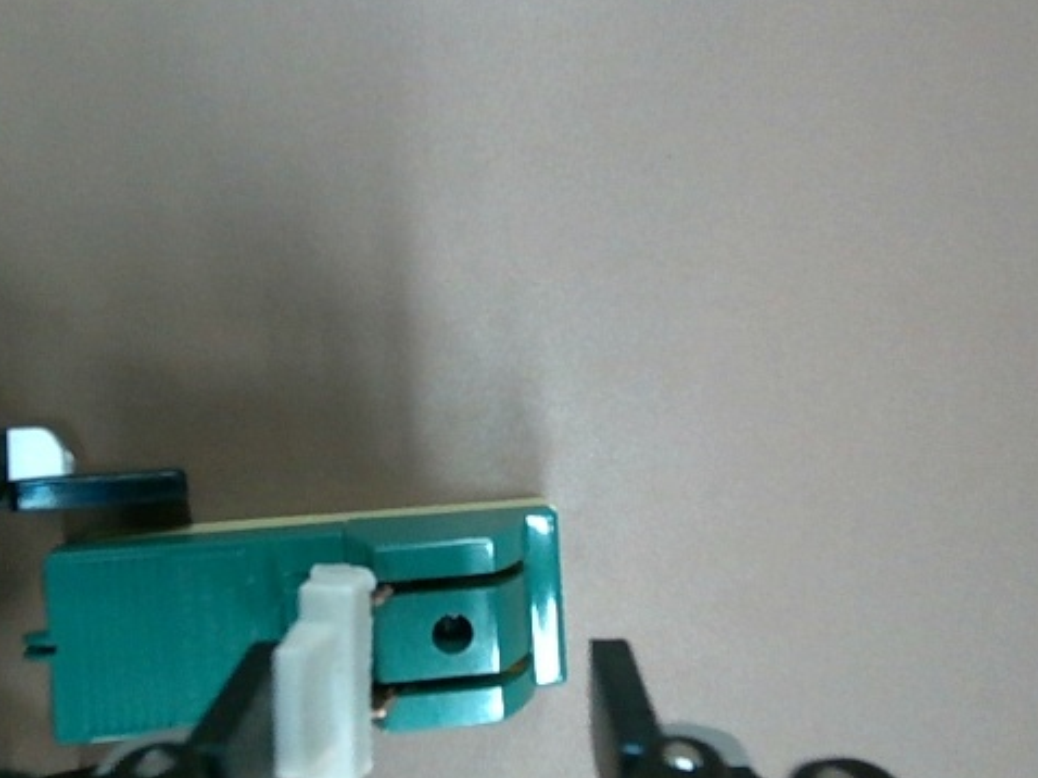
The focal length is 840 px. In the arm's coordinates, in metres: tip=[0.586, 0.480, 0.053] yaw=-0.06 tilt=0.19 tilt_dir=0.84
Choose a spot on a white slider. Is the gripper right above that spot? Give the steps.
White slider: at (328, 703)
Going straight down, the gripper lands at: (434, 669)
Error right in the image: about -0.020 m
Error up in the image: about 0.006 m (measured in the arm's xy plane; from this camera angle, the point appears below the landing spot)
Image right, in the arm's axes = (cos(yaw), sin(yaw)) = (cos(-0.06), sin(-0.06)) = (0.998, -0.060)
Image up, in the arm's axes = (-sin(yaw), cos(yaw)) = (0.060, 0.998)
Move = error right * image right + error up * image up = -0.020 * (0.998, -0.060) + 0.006 * (0.060, 0.998) = (-0.020, 0.007) m
New position = tip + move = (0.586, 0.480) + (-0.020, 0.007) = (0.566, 0.487) m
Length of the move = sqrt((-0.020)^2 + 0.007^2) = 0.021 m
Lined up (within 0.02 m)? 0.021 >= 0.02, so no
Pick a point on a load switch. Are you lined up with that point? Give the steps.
Load switch: at (226, 626)
Going straight down, the gripper lands at: (434, 669)
Error right in the image: about -0.047 m
Error up in the image: about 0.007 m
Image right, in the arm's axes = (cos(yaw), sin(yaw)) = (cos(-0.06), sin(-0.06)) = (0.998, -0.060)
Image up, in the arm's axes = (-sin(yaw), cos(yaw)) = (0.060, 0.998)
Move = error right * image right + error up * image up = -0.047 * (0.998, -0.060) + 0.007 * (0.060, 0.998) = (-0.046, 0.010) m
New position = tip + move = (0.586, 0.480) + (-0.046, 0.010) = (0.540, 0.490) m
Length of the move = sqrt((-0.046)^2 + 0.010^2) = 0.047 m
Lined up (within 0.02 m)? 0.047 >= 0.02, so no
